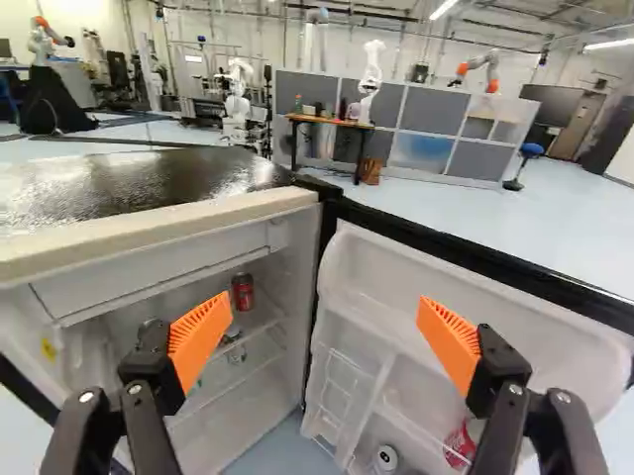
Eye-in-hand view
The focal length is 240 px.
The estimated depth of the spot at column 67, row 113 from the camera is 3.6 m.
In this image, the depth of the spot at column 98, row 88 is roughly 5.3 m.
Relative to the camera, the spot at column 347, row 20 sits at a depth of 6.1 m.
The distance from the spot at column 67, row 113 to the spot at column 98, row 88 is 2.6 m.
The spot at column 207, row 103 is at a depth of 4.9 m.
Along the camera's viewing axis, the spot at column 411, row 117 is 3.1 m out.
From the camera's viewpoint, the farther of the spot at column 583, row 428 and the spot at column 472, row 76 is the spot at column 472, row 76.
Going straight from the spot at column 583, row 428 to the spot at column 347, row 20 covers 8.7 m.
